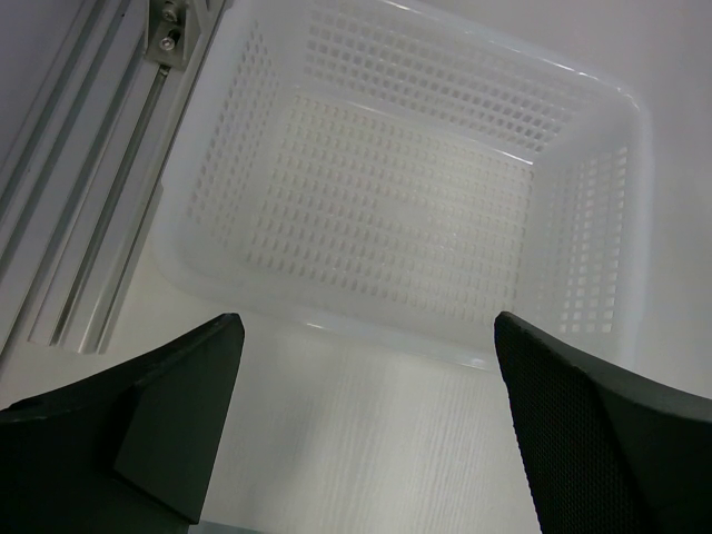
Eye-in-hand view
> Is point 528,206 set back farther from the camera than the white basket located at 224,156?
yes
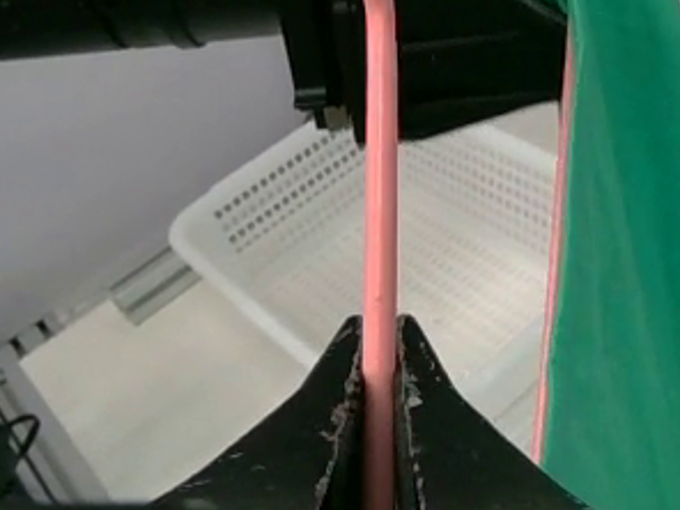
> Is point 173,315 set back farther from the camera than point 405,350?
yes
